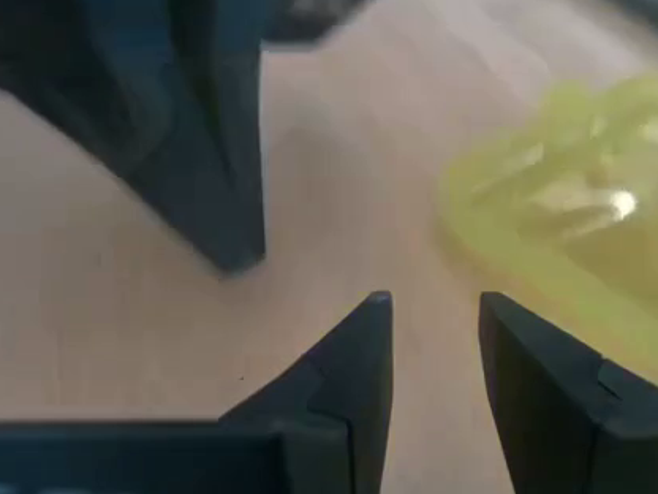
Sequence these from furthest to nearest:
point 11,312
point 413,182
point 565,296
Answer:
point 413,182
point 565,296
point 11,312

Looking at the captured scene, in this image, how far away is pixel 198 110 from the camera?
0.401 feet

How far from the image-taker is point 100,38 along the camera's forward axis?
0.373ft

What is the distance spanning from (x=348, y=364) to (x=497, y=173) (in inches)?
6.17

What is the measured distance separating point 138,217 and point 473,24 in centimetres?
25.3

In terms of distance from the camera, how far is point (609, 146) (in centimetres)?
22.7

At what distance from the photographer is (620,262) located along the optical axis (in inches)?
6.80

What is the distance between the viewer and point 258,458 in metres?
0.03

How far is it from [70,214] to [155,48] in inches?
2.66

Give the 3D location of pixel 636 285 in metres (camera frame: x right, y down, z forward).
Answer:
(0.108, 0.014, 0.165)

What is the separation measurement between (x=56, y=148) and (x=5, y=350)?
3.18 inches

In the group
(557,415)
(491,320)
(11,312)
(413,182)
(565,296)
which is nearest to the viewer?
(557,415)

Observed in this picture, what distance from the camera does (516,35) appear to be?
310mm

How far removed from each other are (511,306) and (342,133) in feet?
0.44

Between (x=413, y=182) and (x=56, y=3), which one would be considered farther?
(x=413, y=182)

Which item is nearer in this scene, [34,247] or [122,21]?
[122,21]

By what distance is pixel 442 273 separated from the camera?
0.528 feet

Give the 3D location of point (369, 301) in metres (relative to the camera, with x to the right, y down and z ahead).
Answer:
(0.008, 0.010, 0.096)

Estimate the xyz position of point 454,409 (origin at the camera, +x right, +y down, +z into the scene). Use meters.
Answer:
(0.032, 0.042, 0.128)

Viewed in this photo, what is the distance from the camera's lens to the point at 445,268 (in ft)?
0.53

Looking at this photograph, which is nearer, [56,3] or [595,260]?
[56,3]

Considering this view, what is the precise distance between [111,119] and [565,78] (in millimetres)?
252

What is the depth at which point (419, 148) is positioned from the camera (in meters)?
0.21
